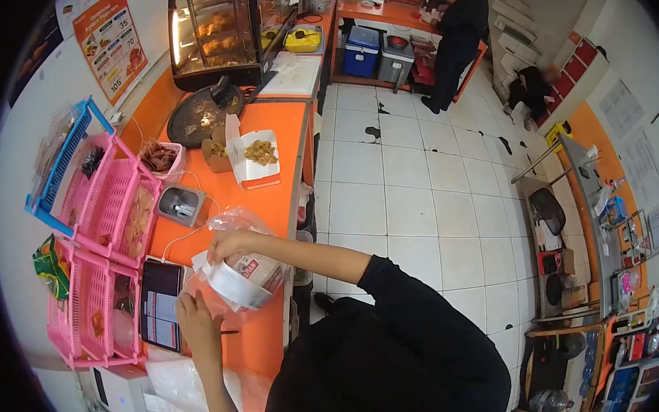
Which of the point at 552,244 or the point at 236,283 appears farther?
the point at 552,244

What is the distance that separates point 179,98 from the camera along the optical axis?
3.178 ft

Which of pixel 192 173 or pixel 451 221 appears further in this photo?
pixel 451 221

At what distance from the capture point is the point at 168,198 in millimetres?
603

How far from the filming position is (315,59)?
1006mm

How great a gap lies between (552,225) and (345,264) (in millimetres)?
2327

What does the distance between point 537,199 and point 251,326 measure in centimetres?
248.5

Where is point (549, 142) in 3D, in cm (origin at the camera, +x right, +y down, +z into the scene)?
(347.0, -102.4, 232.9)

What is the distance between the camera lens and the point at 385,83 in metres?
2.19

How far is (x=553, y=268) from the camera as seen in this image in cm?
132.2

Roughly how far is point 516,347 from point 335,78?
3.09 meters

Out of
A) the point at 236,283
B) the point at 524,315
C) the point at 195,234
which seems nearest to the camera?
the point at 236,283

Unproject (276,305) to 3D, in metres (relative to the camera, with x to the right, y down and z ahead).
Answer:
(-0.146, 0.268, 0.578)

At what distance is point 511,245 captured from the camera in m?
1.65

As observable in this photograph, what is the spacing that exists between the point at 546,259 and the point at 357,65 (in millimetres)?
2593

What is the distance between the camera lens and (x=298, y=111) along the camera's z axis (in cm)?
84.3

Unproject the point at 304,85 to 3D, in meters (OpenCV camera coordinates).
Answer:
(-0.117, -0.533, 0.927)

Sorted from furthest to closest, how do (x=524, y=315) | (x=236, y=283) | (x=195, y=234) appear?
(x=524, y=315), (x=195, y=234), (x=236, y=283)

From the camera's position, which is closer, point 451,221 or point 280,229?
point 280,229

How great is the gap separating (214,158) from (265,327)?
556mm

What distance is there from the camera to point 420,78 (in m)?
2.07

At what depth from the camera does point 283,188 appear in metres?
0.72

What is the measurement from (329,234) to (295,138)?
2.906ft
